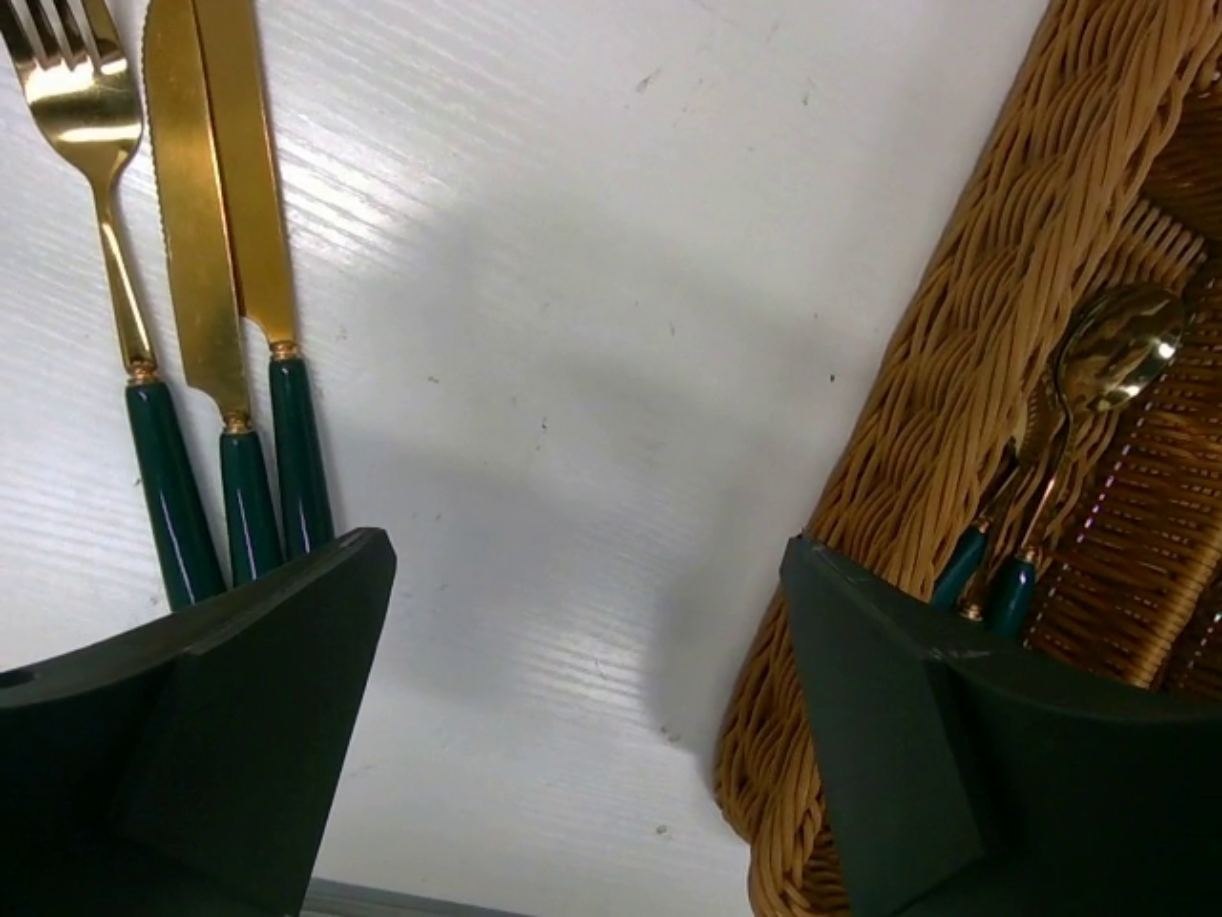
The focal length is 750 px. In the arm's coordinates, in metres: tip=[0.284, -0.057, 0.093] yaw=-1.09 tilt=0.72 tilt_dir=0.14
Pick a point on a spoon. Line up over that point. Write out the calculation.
Spoon: at (1121, 342)
Where the gripper would land: (517, 465)
Offset right in the picture ≈ 0.197 m
Offset up in the picture ≈ 0.036 m
Picture right, in the arm's axes = (cos(yaw), sin(yaw)) = (cos(-1.09), sin(-1.09)) = (0.462, -0.887)
Picture up, in the arm's axes = (-sin(yaw), cos(yaw)) = (0.887, 0.462)
Move = offset right · picture right + offset up · picture up = 0.197 · (0.462, -0.887) + 0.036 · (0.887, 0.462) = (0.123, -0.158) m
New position = tip + move = (0.284, -0.057) + (0.123, -0.158) = (0.407, -0.215) m
Distance to move = √(0.123² + (-0.158)²) = 0.200 m
Lined up before moving (within 0.02 m)? 0.200 ≥ 0.02, so no
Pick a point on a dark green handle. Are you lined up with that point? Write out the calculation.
Dark green handle: at (193, 577)
Where the gripper would land: (517, 465)
Offset right in the picture ≈ -0.090 m
Offset up in the picture ≈ -0.024 m
Picture right, in the arm's axes = (cos(yaw), sin(yaw)) = (cos(-1.09), sin(-1.09)) = (0.462, -0.887)
Picture up, in the arm's axes = (-sin(yaw), cos(yaw)) = (0.887, 0.462)
Move = offset right · picture right + offset up · picture up = -0.090 · (0.462, -0.887) + (-0.024) · (0.887, 0.462) = (-0.063, 0.069) m
New position = tip + move = (0.284, -0.057) + (-0.063, 0.069) = (0.221, 0.012) m
Distance to move = √((-0.063)² + 0.069²) = 0.093 m
Lined up (within 0.02 m)? 0.093 ≥ 0.02, so no
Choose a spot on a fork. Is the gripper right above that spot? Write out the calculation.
Fork: at (69, 62)
Where the gripper would land: (517, 465)
Offset right in the picture ≈ -0.105 m
Offset up in the picture ≈ 0.104 m
Picture right, in the arm's axes = (cos(yaw), sin(yaw)) = (cos(-1.09), sin(-1.09)) = (0.462, -0.887)
Picture up, in the arm's axes = (-sin(yaw), cos(yaw)) = (0.887, 0.462)
Move = offset right · picture right + offset up · picture up = -0.105 · (0.462, -0.887) + 0.104 · (0.887, 0.462) = (0.044, 0.141) m
New position = tip + move = (0.284, -0.057) + (0.044, 0.141) = (0.328, 0.084) m
Distance to move = √(0.044² + 0.141²) = 0.148 m
Lined up (within 0.02 m)? 0.148 ≥ 0.02, so no
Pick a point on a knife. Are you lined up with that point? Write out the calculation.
Knife: at (193, 220)
Where the gripper would land: (517, 465)
Offset right in the picture ≈ -0.082 m
Offset up in the picture ≈ 0.068 m
Picture right, in the arm's axes = (cos(yaw), sin(yaw)) = (cos(-1.09), sin(-1.09)) = (0.462, -0.887)
Picture up, in the arm's axes = (-sin(yaw), cos(yaw)) = (0.887, 0.462)
Move = offset right · picture right + offset up · picture up = -0.082 · (0.462, -0.887) + 0.068 · (0.887, 0.462) = (0.022, 0.104) m
New position = tip + move = (0.284, -0.057) + (0.022, 0.104) = (0.306, 0.047) m
Distance to move = √(0.022² + 0.104²) = 0.106 m
Lined up (within 0.02 m)? 0.106 ≥ 0.02, so no
